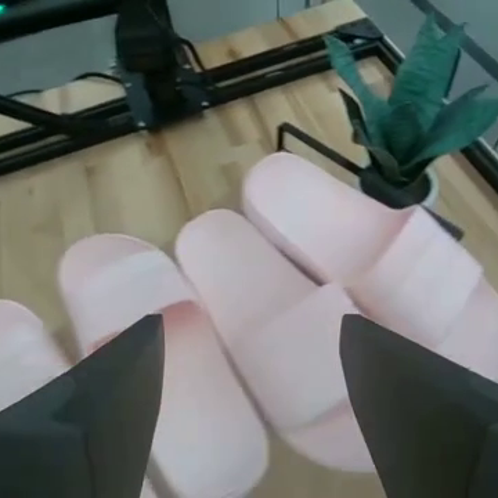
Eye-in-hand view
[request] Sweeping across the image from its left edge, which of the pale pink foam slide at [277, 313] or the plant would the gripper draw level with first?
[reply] the pale pink foam slide
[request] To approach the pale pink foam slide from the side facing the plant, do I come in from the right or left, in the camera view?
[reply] right
